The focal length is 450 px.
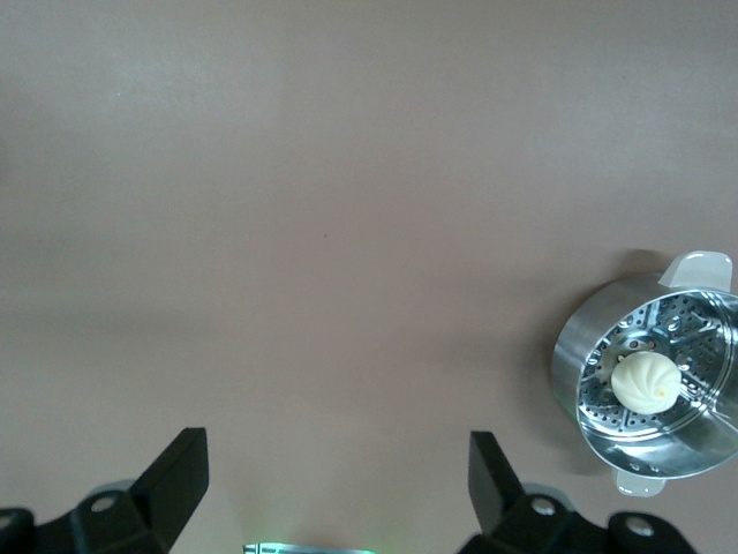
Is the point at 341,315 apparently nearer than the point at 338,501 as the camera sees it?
Yes

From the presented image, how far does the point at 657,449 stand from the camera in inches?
23.14

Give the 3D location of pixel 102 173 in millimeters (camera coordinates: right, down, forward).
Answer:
(-314, -122, 514)

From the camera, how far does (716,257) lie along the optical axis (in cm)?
48.4

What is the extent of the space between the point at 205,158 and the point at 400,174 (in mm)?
225

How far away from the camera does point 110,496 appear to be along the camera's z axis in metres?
0.113

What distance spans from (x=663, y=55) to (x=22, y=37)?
69.7cm

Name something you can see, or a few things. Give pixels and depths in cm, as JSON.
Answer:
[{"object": "bun", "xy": [645, 379], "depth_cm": 54.1}, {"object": "steamer pot", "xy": [575, 372], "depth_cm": 51.0}]

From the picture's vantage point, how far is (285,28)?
476 millimetres

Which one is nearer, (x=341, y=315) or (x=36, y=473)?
(x=341, y=315)

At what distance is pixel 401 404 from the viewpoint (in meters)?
0.596

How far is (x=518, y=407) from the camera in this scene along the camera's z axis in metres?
0.599

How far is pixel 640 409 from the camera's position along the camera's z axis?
21.78 inches

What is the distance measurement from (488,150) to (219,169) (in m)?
0.310

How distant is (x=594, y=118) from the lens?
504 millimetres

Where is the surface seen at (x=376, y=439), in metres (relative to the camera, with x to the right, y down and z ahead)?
(0.006, 0.219, 0.610)

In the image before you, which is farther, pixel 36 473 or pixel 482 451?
pixel 36 473

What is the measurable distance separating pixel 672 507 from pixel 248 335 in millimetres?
655
